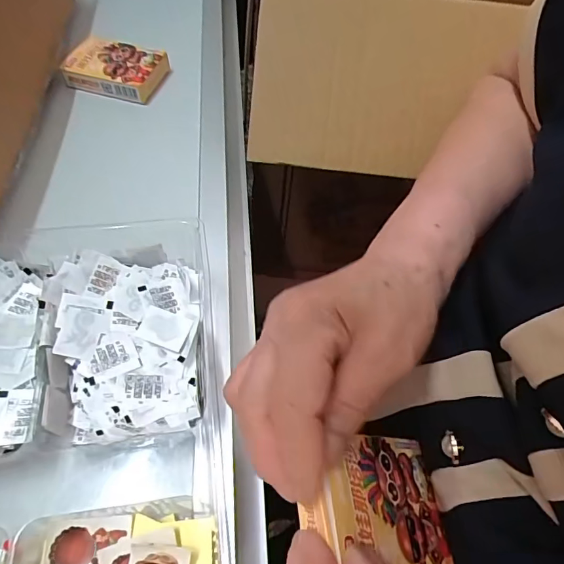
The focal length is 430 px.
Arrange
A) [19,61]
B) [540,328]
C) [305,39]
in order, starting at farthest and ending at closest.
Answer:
[19,61] → [305,39] → [540,328]

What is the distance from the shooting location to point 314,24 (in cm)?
37.0

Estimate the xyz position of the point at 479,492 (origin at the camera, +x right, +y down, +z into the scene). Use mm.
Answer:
(101, 108, 220)

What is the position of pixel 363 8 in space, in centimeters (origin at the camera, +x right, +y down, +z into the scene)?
(7.3, -24.3, 38.2)

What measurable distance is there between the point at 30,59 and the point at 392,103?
1.483ft

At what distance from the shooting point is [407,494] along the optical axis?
0.230 meters

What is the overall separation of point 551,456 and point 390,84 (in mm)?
338

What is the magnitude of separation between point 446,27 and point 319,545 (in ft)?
1.400

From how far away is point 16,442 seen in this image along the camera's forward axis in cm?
24.3

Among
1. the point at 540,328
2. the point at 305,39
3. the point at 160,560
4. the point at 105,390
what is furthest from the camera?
the point at 305,39

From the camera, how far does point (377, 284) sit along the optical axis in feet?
0.638

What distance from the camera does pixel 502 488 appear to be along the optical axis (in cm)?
21.7

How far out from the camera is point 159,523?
0.751 feet

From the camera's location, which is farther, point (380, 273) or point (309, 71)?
point (309, 71)

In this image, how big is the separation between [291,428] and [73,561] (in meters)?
0.135

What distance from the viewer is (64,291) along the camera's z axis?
0.281 meters

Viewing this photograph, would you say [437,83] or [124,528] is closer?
[124,528]

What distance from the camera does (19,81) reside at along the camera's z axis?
55.5 cm

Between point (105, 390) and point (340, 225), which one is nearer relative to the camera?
point (105, 390)

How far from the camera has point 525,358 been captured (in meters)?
0.183

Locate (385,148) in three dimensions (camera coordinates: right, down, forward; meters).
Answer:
(0.098, -0.127, 0.409)

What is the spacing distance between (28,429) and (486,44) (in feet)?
1.549

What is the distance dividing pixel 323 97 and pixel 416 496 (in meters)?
0.333
